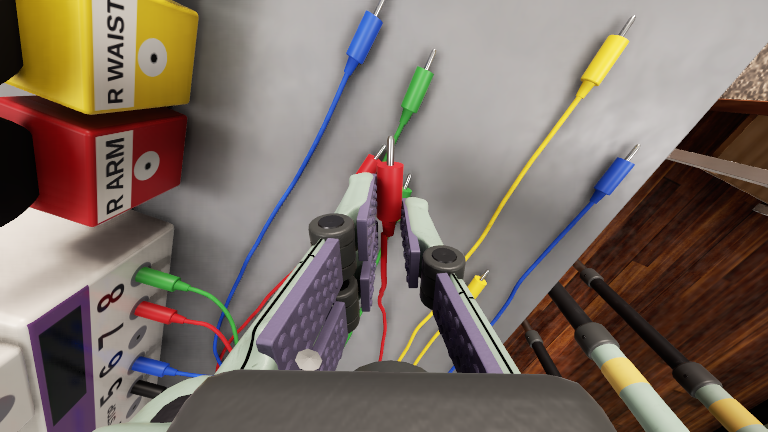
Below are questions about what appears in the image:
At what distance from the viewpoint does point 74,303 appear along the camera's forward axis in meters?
0.175

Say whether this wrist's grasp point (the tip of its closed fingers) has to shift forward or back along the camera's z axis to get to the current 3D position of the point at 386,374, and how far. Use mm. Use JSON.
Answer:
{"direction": "back", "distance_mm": 111}

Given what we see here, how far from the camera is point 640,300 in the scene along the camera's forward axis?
4.377ft

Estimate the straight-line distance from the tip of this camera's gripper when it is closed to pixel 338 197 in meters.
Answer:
0.120

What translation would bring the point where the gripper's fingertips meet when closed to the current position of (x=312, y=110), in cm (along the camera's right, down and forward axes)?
(-5.7, -8.7, 7.9)

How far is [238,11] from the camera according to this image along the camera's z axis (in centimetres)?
18.6

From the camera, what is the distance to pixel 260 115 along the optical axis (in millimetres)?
214

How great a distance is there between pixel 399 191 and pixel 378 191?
10 mm

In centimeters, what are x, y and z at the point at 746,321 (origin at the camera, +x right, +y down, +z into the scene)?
(179.3, 52.2, 138.2)

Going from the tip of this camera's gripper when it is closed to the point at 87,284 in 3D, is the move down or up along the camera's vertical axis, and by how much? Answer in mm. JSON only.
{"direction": "down", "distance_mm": 38}

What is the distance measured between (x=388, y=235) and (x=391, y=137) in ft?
0.165

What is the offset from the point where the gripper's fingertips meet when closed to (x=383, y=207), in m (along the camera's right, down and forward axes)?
(-0.003, -0.011, 0.005)

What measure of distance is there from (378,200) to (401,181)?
0.015 metres

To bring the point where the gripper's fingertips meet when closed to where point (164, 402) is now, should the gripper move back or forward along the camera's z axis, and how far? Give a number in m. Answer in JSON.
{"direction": "back", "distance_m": 0.090}

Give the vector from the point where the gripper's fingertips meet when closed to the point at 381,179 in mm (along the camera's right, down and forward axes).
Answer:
(-4, -24, -1)

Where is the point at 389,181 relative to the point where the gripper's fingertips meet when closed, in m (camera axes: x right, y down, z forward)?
(0.000, -0.023, -0.002)

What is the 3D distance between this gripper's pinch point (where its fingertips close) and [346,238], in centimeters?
4.6

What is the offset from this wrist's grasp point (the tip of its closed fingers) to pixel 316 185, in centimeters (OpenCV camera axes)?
(-6.0, -3.2, 10.5)

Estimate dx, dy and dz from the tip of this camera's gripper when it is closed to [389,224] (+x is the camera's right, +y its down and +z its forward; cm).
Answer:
(0.0, -0.2, 1.1)

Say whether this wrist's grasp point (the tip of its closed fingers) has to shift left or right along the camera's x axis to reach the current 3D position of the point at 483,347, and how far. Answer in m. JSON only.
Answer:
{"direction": "right", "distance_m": 0.021}
